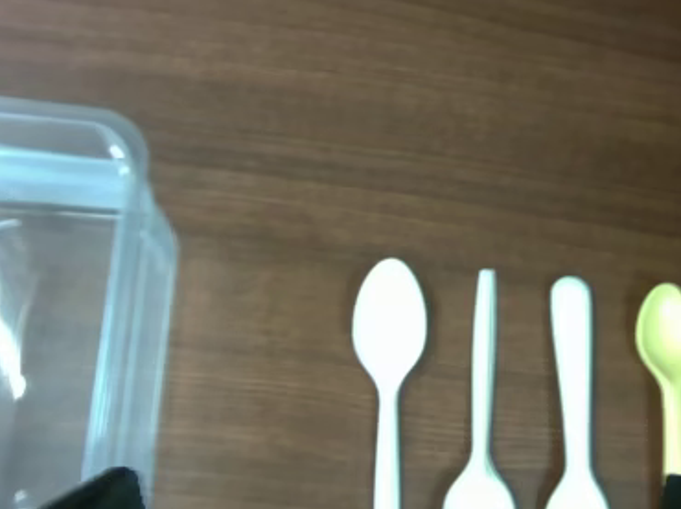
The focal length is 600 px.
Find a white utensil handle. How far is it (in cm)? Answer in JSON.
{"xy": [571, 291], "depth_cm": 33.3}
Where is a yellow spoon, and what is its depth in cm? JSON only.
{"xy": [665, 337], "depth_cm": 32.6}
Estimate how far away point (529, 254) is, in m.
0.339
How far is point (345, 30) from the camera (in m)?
0.357
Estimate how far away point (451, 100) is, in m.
0.355
